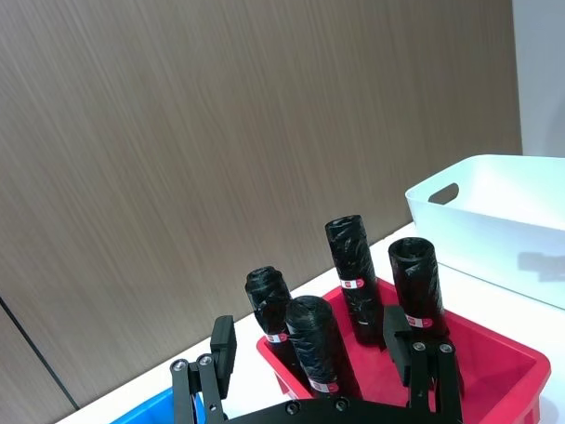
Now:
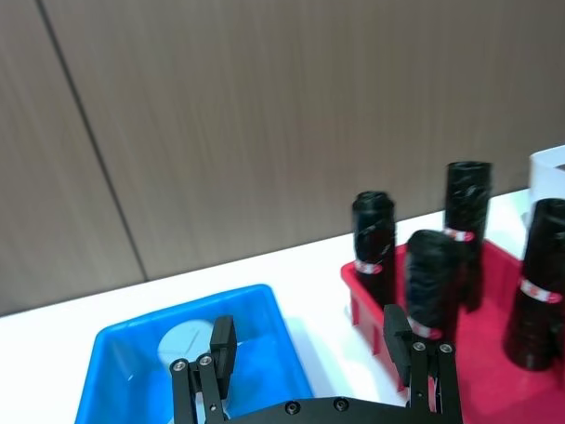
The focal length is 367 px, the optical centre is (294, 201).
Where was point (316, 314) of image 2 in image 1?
[250, 393]
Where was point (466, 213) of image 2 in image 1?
[350, 264]
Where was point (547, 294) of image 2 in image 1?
[421, 320]
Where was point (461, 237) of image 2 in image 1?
[354, 285]
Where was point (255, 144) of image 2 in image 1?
[159, 244]
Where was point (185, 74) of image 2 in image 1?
[76, 199]
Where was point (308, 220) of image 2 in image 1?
[231, 300]
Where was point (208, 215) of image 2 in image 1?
[129, 323]
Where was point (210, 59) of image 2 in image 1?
[98, 180]
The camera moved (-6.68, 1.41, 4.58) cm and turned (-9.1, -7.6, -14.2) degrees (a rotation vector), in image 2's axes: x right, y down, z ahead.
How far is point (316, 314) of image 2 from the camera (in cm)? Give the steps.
Same point in image 1: (250, 393)
Lens distortion: small
Corrected for the turn = (250, 393) rotated by (9.1, 7.6, 14.2) degrees = (264, 313)
Parallax in x = 264 − 316 = -52 px
Pixels from centre = 264 − 294 = -30 px
Depth = (focal length × move right − pixels from centre × move ahead) ÷ parallax = (367 × (-6.68) − (-30) × 4.58) ÷ (-52) = (-2451.56 − (-137.4)) ÷ (-52) = -2314.16 ÷ (-52) = 44.5 cm
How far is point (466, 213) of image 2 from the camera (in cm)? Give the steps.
Same point in image 1: (350, 264)
Lens distortion: small
Corrected for the turn = (350, 264) rotated by (9.1, 7.6, 14.2) degrees = (389, 224)
Parallax in x = 389 − 466 = -77 px
Pixels from centre = 389 − 294 = 95 px
Depth = (focal length × move right − pixels from centre × move ahead) ÷ parallax = (367 × (-6.68) − 95 × 4.58) ÷ (-77) = (-2451.56 − 435.1) ÷ (-77) = -2886.66 ÷ (-77) = 37.5 cm
